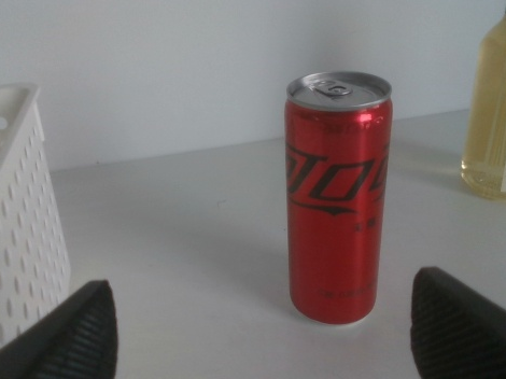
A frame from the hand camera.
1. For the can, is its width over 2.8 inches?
no
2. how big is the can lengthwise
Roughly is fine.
6 inches
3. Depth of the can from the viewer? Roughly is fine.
10 inches
